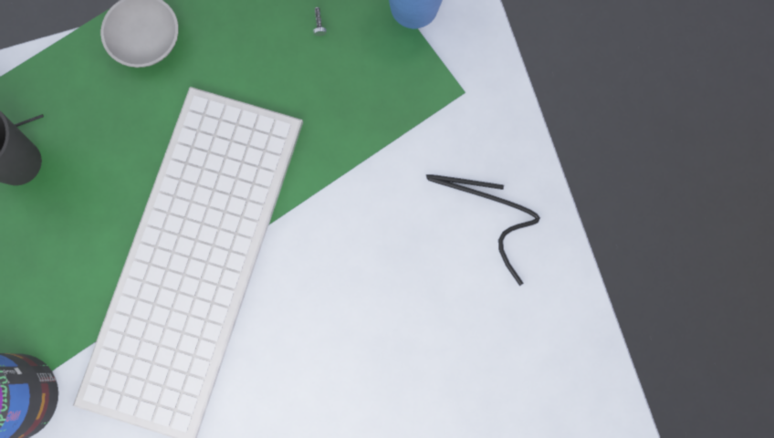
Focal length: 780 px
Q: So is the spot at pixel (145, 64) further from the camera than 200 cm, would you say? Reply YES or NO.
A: NO
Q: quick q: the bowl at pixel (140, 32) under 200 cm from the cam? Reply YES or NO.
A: YES
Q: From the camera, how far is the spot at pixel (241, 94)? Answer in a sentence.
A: In camera coordinates, the spot at pixel (241, 94) has a depth of 87.4 cm.
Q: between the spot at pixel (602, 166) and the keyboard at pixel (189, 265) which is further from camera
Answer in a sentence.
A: As for the spot at pixel (602, 166) and the keyboard at pixel (189, 265), the farther away is the spot at pixel (602, 166).
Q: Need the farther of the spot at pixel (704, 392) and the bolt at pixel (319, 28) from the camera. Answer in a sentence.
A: For the spot at pixel (704, 392) versus the bolt at pixel (319, 28), the deeper object is the spot at pixel (704, 392).
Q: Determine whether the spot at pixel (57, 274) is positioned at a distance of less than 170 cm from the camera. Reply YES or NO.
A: YES
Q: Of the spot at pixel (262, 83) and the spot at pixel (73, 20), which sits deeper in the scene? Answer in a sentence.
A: Ranking the spot at pixel (262, 83) and the spot at pixel (73, 20) by depth, the farther comes out as the spot at pixel (73, 20).
